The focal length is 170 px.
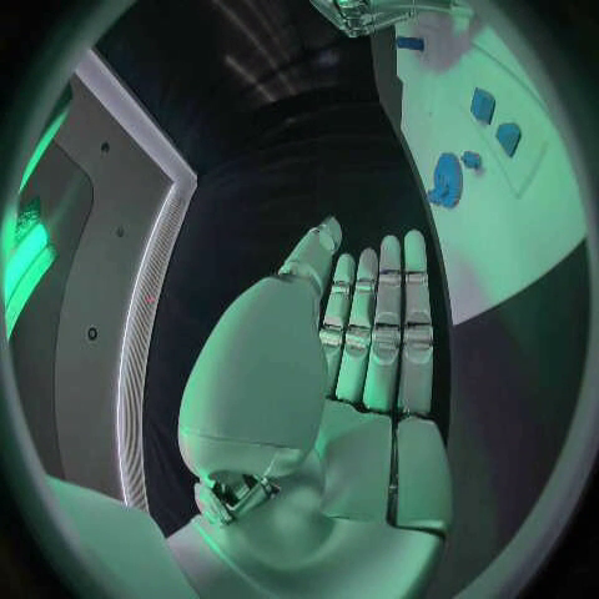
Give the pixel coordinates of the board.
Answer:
(524, 236)

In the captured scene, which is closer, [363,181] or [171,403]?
[363,181]

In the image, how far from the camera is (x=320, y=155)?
0.747 m

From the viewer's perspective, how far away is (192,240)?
1.038m

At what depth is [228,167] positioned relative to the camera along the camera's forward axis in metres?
1.094

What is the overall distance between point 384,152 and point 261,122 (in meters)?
0.871

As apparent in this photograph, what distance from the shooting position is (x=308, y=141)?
81.0 centimetres

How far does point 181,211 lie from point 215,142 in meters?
0.571

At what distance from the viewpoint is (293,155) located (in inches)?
32.33

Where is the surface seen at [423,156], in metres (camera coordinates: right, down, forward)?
(0.223, -0.208, 0.217)

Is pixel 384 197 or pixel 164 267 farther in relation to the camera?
pixel 164 267

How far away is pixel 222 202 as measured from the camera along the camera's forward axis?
0.979 metres

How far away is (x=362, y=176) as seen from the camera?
0.626 m

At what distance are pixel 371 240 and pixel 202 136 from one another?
1.510m

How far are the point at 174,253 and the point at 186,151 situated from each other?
2.695ft

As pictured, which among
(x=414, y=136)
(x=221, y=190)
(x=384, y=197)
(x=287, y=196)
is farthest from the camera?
(x=221, y=190)

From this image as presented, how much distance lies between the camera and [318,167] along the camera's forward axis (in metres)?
0.726

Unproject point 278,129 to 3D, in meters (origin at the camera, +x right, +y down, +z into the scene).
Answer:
(-0.162, -0.945, 0.941)
